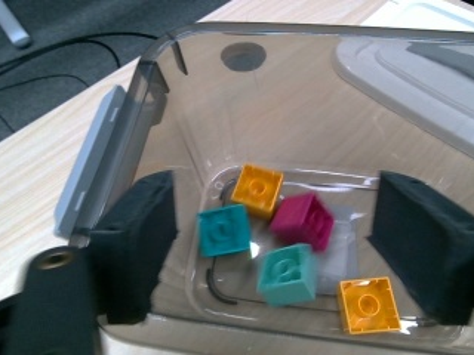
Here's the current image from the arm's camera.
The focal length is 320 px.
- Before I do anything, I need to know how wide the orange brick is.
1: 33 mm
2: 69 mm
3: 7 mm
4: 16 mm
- 1: 33 mm
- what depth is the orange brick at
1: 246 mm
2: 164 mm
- 1: 246 mm
